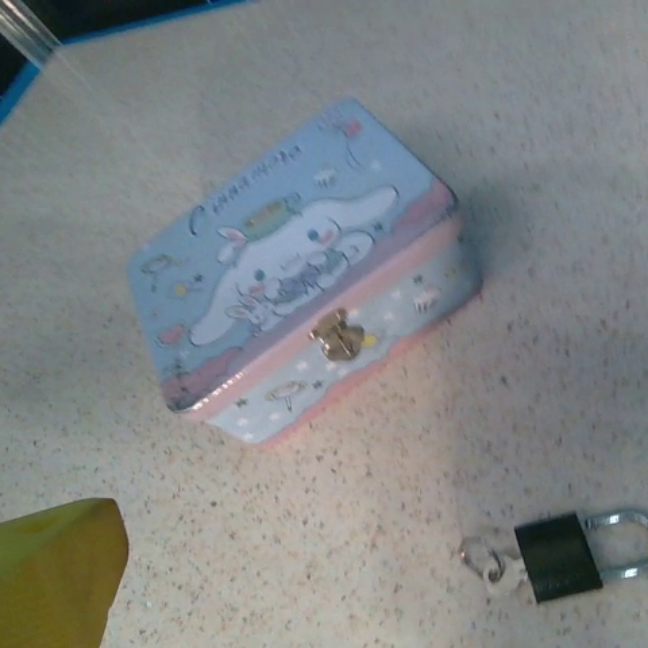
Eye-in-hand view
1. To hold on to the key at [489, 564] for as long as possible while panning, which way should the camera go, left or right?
Right
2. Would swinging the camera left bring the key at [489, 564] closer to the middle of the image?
No
